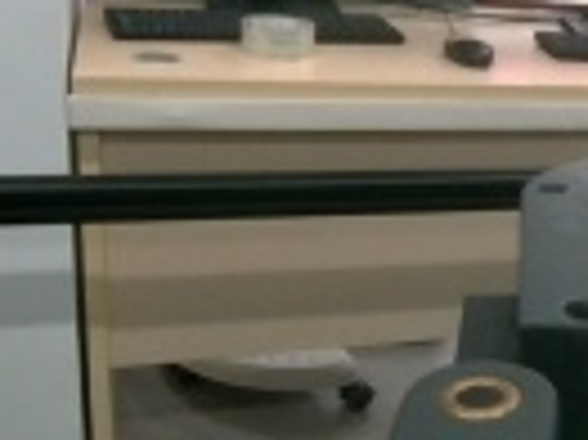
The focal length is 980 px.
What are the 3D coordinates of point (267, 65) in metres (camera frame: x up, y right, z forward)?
(0.212, -0.031, 1.378)

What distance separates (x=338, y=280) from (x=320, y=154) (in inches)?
8.65

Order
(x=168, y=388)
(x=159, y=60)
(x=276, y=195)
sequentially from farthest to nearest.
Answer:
(x=168, y=388)
(x=159, y=60)
(x=276, y=195)

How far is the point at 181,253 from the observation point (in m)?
1.413

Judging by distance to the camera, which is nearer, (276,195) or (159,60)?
(276,195)

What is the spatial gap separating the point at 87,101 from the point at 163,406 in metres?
0.841

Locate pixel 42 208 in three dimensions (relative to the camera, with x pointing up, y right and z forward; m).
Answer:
(0.012, -0.226, 1.003)

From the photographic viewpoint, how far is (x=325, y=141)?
1.335 meters

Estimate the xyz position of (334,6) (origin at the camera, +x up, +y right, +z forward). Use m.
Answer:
(0.364, 0.072, 1.688)

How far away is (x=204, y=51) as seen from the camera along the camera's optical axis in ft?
4.646

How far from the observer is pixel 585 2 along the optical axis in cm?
169.5

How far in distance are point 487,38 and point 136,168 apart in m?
0.652

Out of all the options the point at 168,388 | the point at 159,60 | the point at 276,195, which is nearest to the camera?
the point at 276,195

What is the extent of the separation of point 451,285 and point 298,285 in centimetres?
23.3

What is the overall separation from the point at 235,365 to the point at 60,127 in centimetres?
73.5

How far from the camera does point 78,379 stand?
141.8cm

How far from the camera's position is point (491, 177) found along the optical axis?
106.2 centimetres

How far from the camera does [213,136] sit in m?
1.314

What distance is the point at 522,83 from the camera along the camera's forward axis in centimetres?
139.4

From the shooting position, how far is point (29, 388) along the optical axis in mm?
1412

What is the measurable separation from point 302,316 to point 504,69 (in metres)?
0.478

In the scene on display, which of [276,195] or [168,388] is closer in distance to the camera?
[276,195]
